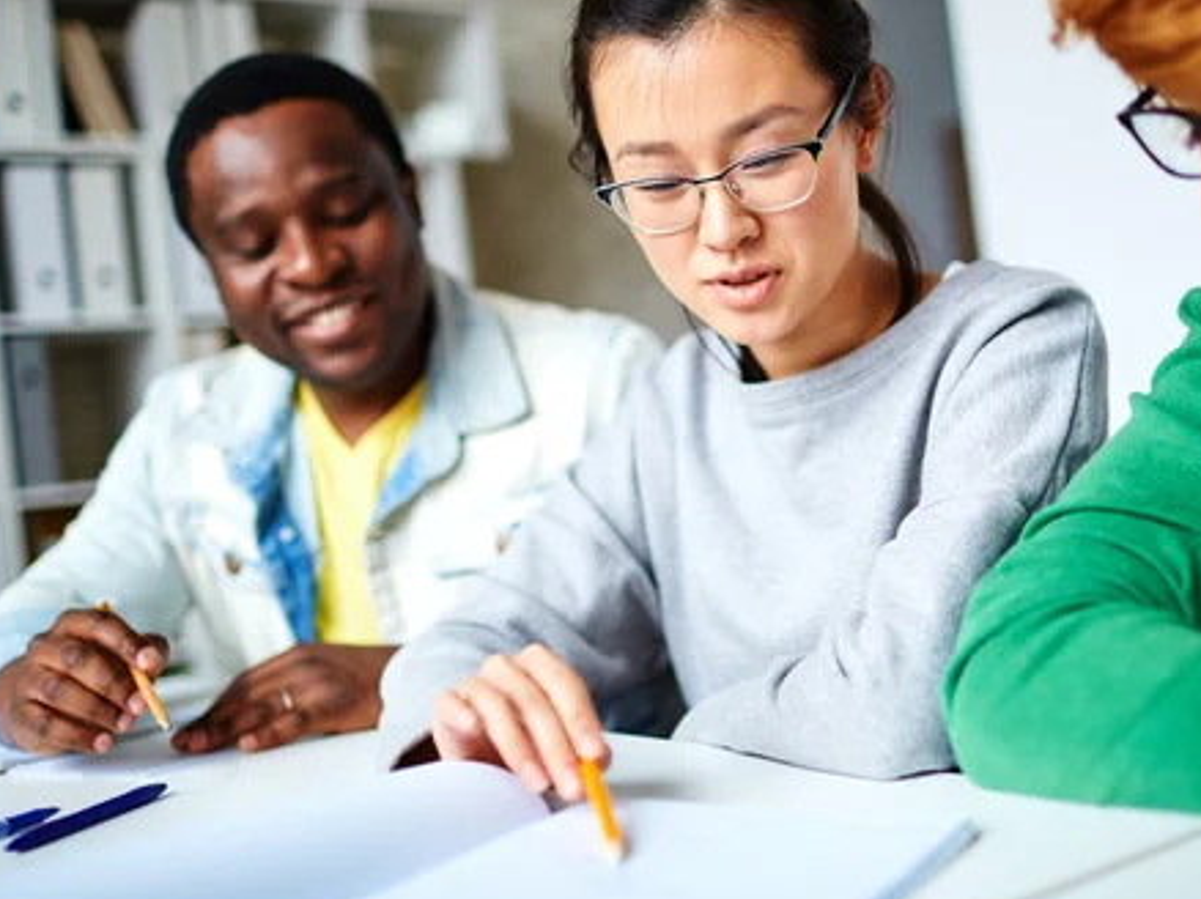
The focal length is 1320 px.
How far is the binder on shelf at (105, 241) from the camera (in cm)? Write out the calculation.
Opposite edges: (92, 165), (110, 317)
Physical size ~ 36.7 cm
Apparent size = sqrt((110 - 92)**2 + (317 - 165)**2) = 153 px
Distance = focal length * physical size / apparent size = 1320 * 36.7 / 153 = 316.6 cm
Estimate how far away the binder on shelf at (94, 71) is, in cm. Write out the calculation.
Opposite edges: (62, 20), (113, 137)
Physical size ~ 31.0 cm
Apparent size = sqrt((113 - 62)**2 + (137 - 20)**2) = 128 px
Distance = focal length * physical size / apparent size = 1320 * 31.0 / 128 = 319.7 cm
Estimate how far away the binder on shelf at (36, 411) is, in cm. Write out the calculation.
Opposite edges: (24, 336), (40, 484)
Physical size ~ 35.0 cm
Apparent size = sqrt((40 - 24)**2 + (484 - 336)**2) = 149 px
Distance = focal length * physical size / apparent size = 1320 * 35.0 / 149 = 310.1 cm
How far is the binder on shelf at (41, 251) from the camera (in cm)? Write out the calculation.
Opposite edges: (28, 165), (44, 319)
Physical size ~ 36.5 cm
Apparent size = sqrt((44 - 28)**2 + (319 - 165)**2) = 155 px
Distance = focal length * physical size / apparent size = 1320 * 36.5 / 155 = 310.8 cm
